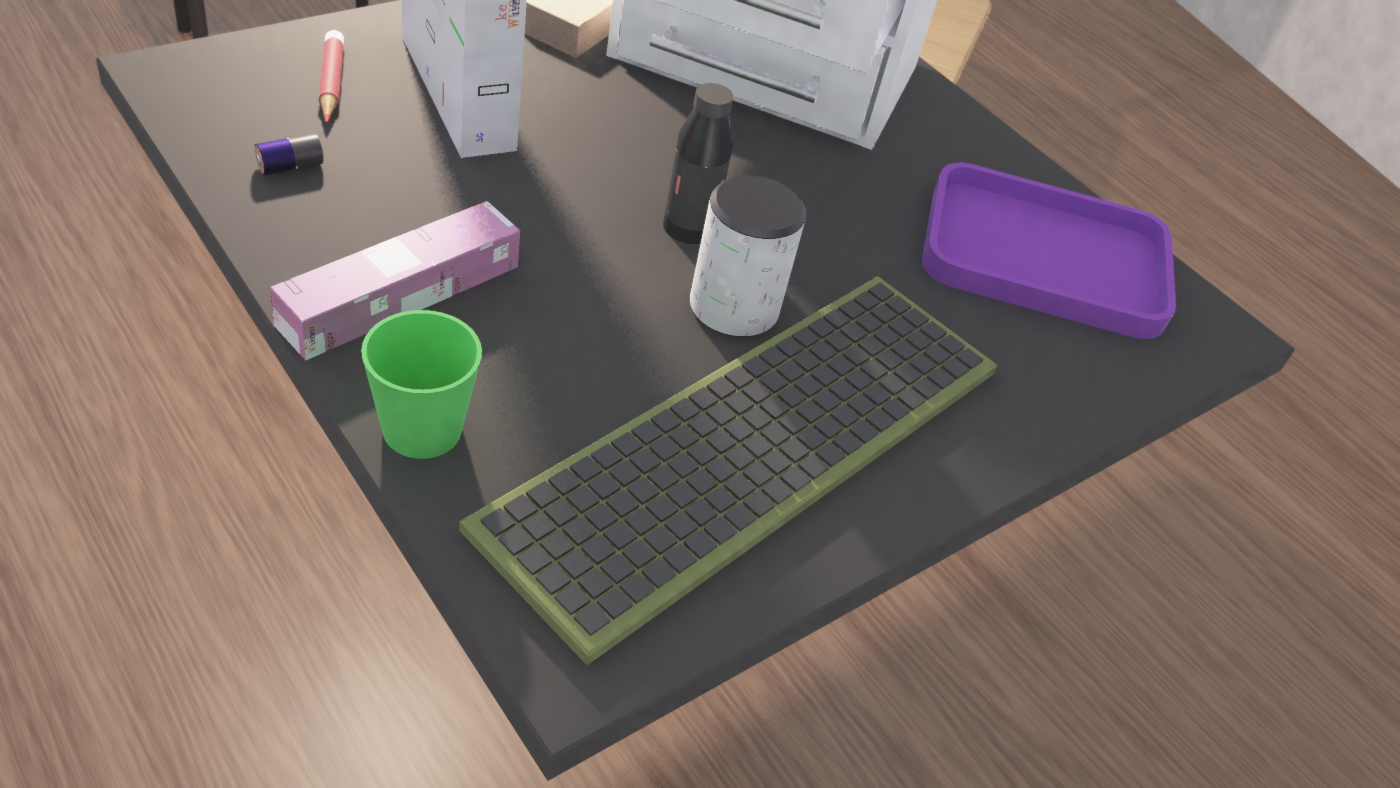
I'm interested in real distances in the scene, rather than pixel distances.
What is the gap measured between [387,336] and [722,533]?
26.3 centimetres

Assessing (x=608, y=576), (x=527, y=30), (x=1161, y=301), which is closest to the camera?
(x=608, y=576)

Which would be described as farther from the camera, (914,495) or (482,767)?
(482,767)

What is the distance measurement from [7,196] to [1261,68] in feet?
9.818

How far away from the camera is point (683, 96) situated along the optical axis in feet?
4.033

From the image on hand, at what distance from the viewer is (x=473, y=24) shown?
1015 mm

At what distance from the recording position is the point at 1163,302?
3.608 feet

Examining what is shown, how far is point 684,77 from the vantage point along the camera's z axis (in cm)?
122.8

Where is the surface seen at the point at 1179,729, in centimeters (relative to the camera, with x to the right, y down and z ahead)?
(71.4, 49.9, 186.6)

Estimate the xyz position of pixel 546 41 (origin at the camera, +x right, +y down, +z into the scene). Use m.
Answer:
(-0.153, -0.352, 1.252)

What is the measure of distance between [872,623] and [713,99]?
3.674 ft

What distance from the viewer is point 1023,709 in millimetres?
1847

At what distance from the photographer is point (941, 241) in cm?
112.8

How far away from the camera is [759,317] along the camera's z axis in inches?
38.84

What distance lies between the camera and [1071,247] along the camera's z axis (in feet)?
3.783

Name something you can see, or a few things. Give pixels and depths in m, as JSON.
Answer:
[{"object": "battery", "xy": [289, 154], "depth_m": 1.039}, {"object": "tray", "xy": [1051, 250], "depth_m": 1.145}]

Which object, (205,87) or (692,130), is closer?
(692,130)

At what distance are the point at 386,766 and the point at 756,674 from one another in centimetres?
52.9
